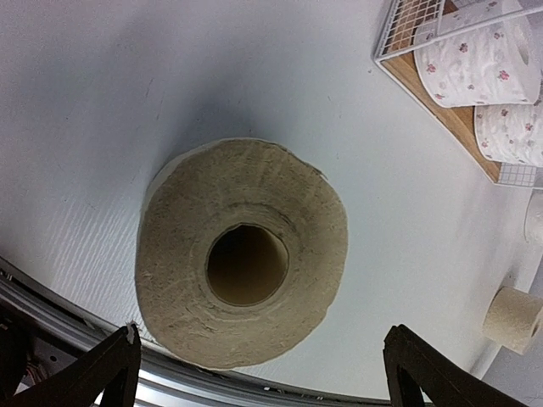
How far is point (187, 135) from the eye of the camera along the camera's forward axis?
0.706 feet

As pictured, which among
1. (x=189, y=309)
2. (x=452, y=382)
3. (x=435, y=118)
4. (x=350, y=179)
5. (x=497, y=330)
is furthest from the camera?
(x=497, y=330)

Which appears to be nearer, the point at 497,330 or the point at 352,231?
the point at 352,231

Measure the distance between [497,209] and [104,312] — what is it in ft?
1.859

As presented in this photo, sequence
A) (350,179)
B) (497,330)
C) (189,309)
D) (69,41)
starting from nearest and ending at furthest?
(189,309) → (69,41) → (350,179) → (497,330)

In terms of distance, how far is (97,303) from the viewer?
207mm

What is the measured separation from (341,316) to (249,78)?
25.5 cm

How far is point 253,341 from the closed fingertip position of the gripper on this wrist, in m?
0.048

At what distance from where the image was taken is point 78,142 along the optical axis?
0.616 feet

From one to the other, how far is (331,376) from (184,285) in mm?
279

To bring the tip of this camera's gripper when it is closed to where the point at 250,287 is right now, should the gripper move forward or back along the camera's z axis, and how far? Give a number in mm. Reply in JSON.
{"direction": "forward", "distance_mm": 48}

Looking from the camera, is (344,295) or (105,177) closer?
(105,177)

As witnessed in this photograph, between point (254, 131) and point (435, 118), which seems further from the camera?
point (435, 118)

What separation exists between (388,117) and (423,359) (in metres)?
0.259

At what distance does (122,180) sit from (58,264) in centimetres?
9.2

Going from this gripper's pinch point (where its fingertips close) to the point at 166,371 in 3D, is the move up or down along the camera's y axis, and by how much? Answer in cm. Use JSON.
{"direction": "down", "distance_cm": 10.9}

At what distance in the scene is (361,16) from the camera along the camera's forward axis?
25.0 cm

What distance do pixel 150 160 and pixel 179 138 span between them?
28mm

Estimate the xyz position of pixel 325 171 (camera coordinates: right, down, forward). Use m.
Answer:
(0.056, -0.025, 0.258)

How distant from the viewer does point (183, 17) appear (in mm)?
199

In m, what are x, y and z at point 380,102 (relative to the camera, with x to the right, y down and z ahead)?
(0.120, -0.099, 0.268)

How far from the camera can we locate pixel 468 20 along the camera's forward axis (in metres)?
0.186

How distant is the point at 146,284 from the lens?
11.5 cm

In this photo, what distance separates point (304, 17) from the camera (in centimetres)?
23.1

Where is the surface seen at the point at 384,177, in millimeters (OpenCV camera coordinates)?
(126, -22, 281)

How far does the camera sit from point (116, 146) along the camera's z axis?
198 mm

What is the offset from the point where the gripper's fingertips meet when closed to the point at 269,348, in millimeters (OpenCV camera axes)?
(3, 26, 46)
